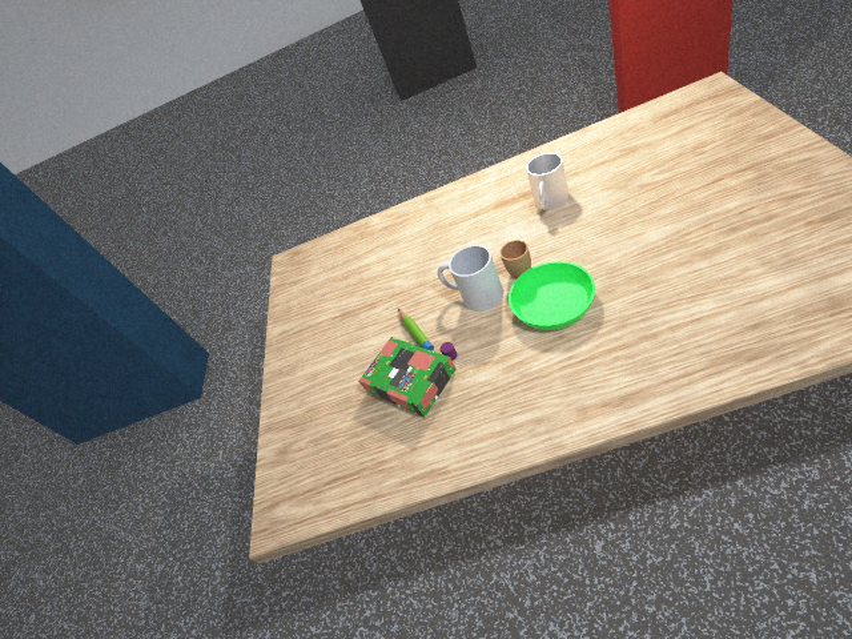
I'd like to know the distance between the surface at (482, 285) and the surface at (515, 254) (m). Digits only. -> 0.11
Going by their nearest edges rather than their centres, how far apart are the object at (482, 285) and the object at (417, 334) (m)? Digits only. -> 0.08
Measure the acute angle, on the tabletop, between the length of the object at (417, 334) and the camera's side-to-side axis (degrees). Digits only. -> 62
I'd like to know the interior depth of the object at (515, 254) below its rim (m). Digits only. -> 0.05
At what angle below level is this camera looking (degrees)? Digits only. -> 45
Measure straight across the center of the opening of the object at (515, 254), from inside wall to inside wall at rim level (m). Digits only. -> 0.04
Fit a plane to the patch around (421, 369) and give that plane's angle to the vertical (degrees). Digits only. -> 90
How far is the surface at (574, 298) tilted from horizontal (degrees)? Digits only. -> 0
